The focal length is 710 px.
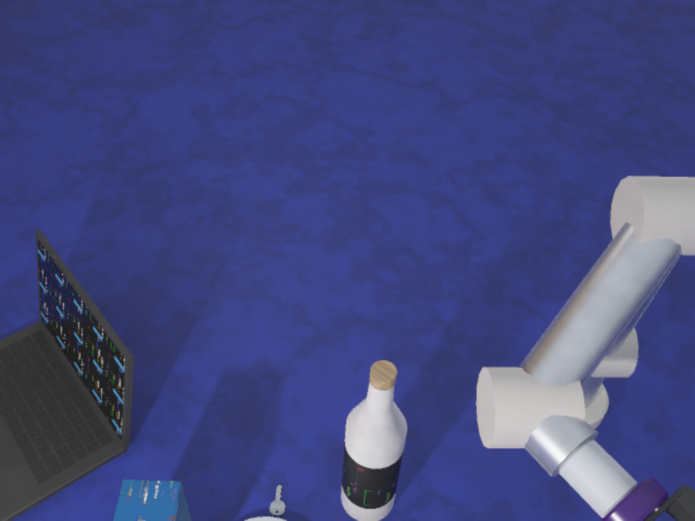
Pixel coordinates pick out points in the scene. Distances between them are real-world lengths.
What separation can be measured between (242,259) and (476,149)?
24.32 inches

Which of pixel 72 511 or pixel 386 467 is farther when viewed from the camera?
pixel 72 511

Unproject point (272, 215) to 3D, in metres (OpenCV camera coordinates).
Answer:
(-0.152, -0.091, 1.433)

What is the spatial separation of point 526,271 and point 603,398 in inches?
12.36

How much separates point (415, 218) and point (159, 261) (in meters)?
0.51

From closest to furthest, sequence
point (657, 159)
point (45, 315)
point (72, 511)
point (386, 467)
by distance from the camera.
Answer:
1. point (386, 467)
2. point (72, 511)
3. point (45, 315)
4. point (657, 159)

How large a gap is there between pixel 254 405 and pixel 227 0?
4.618 ft

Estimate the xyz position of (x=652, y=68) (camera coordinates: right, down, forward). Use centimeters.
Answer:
(81.6, -51.4, 191.0)

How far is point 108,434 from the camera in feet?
3.46

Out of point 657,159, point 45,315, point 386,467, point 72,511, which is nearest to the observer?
point 386,467

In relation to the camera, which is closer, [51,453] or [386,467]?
[386,467]

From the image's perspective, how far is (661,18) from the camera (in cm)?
212.2

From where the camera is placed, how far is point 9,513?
96.6cm

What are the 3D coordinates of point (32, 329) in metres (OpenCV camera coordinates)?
(-0.527, 0.115, 1.190)

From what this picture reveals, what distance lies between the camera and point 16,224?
1386 millimetres

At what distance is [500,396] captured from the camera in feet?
2.49

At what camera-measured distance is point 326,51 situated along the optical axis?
1906 mm

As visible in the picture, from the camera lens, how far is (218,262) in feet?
4.38

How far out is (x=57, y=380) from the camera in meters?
1.12

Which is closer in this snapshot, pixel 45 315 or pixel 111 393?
pixel 111 393

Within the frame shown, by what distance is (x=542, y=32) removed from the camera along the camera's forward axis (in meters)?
2.03

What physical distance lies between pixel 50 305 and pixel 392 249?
24.33 inches

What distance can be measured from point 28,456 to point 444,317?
69.7cm
